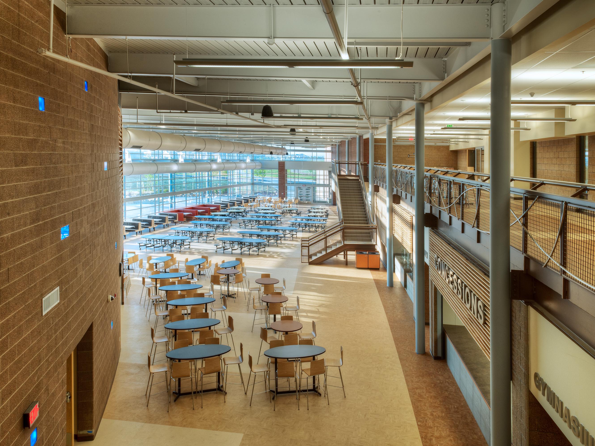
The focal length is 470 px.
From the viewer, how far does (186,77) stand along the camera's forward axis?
1004 cm

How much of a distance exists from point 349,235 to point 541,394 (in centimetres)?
1528

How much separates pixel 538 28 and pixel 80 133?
5.34m

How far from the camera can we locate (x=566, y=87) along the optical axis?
288 inches

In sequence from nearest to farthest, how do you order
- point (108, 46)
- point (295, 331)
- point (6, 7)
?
point (6, 7) → point (108, 46) → point (295, 331)

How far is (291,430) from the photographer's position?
6862 mm

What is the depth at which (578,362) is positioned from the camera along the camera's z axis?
383 cm

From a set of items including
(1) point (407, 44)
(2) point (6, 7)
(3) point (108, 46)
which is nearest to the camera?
(2) point (6, 7)

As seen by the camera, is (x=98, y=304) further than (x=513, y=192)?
Yes

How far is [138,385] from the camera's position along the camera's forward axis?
27.5 ft

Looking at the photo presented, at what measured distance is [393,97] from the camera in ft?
34.7

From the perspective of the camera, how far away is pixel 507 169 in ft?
16.2

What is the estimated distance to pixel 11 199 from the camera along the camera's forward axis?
3.82 metres

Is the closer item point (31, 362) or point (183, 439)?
point (31, 362)

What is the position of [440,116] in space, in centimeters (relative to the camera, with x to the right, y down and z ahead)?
(377, -281, 1227)

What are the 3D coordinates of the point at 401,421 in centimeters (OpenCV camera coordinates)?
(157, 300, 705)

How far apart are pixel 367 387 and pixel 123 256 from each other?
9217 millimetres

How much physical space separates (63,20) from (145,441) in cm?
550

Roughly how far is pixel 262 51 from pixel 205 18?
211cm

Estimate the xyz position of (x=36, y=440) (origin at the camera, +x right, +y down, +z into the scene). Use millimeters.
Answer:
(-2453, 2045, 4447)

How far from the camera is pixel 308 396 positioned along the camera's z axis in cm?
787

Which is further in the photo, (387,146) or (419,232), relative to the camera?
(387,146)

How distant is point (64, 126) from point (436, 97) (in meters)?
6.97
